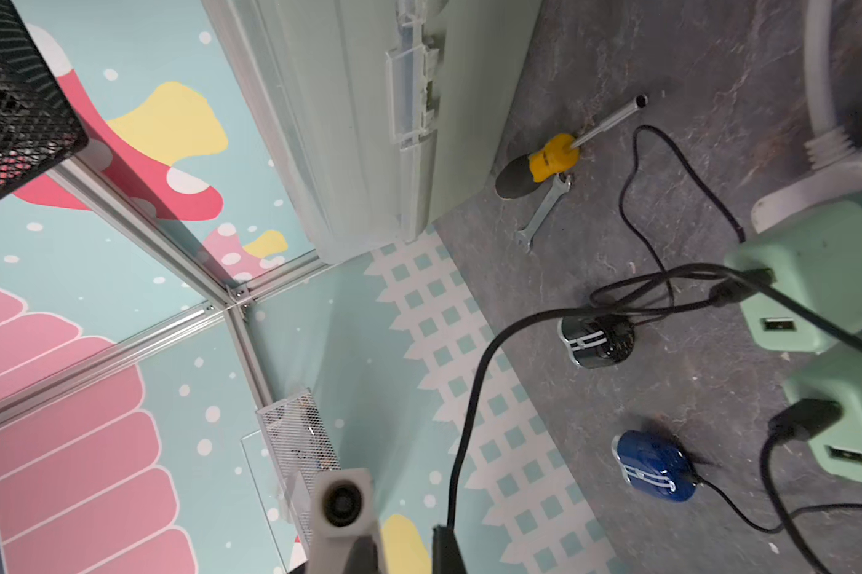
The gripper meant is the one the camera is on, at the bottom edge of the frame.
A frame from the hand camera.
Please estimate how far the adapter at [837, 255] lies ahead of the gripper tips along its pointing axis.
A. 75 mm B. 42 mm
A. 75 mm
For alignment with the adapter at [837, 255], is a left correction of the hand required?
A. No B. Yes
A. No
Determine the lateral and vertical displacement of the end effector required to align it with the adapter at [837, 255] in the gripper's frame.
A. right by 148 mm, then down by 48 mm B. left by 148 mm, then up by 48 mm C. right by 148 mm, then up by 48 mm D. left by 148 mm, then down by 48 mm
C. right by 148 mm, then up by 48 mm
